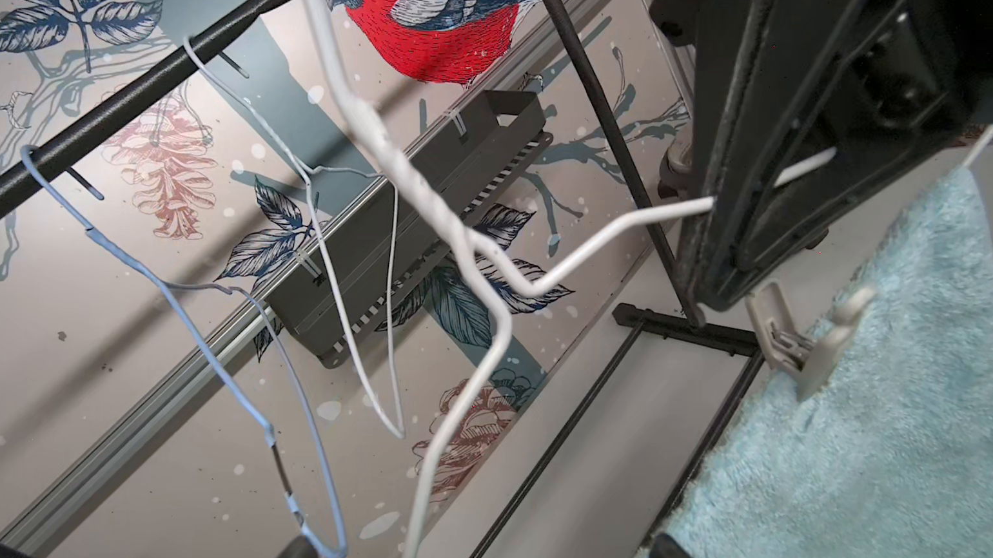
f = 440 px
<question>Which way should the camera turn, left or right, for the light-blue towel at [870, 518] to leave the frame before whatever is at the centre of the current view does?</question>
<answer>Left.</answer>
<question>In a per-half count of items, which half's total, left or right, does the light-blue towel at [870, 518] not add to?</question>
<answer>Left.</answer>
